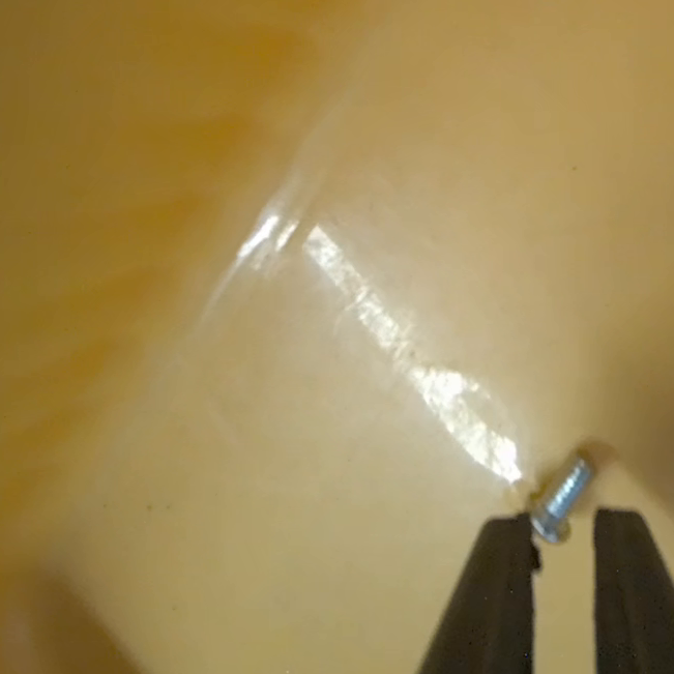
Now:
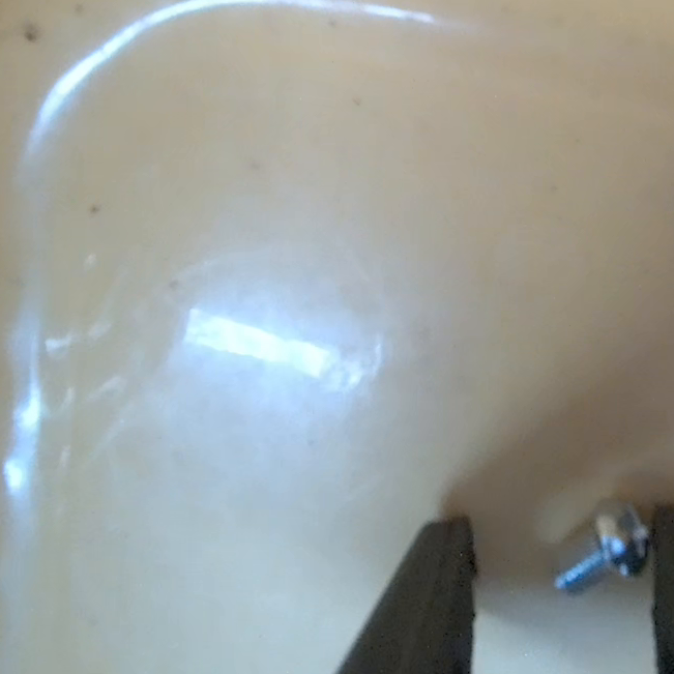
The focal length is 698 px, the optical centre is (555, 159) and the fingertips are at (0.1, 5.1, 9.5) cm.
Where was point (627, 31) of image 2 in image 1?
out of view
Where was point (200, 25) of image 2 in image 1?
out of view
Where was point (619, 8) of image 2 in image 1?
out of view
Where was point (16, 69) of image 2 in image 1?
out of view
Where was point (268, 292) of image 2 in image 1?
[599, 37]
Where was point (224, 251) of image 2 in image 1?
out of view
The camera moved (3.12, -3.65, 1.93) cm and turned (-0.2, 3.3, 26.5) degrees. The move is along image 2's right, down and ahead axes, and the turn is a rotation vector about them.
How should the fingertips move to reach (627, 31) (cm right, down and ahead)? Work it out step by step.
In image 1: out of view, so can't triangulate
Depth by eye ≈ 8.8 cm
Right of the camera = (x − centre x) × depth / focal length = (627 − 555) × 8.8 / 698 = 0.9 cm
Down from the camera = (y − centre y) × depth / focal length = (31 − 159) × 8.8 / 698 = -1.6 cm
From the fingertips = (right, down, depth) − fingertips = (0.9, -1.6, 8.8) − (0.1, 5.1, 9.5) = (0.8, -6.7, -0.7) cm
Between the fingers? no
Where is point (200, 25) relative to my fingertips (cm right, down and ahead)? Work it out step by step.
In image 1: out of view, so can't triangulate
Depth by eye ≈ 8.6 cm
Right of the camera ≈ -4.4 cm
Down from the camera ≈ -1.5 cm
From the fingertips = (right, down, depth) − fingertips = (-4.4, -1.5, 8.6) − (0.1, 5.1, 9.5) = (-4.5, -6.6, -0.9) cm
Between the fingers? no
